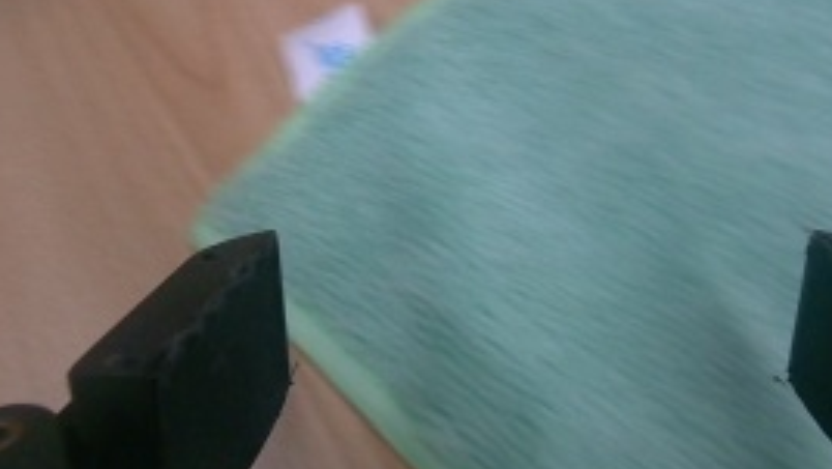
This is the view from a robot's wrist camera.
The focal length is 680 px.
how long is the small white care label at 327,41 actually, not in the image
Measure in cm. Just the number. 2.4
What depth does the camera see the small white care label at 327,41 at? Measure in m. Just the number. 0.164
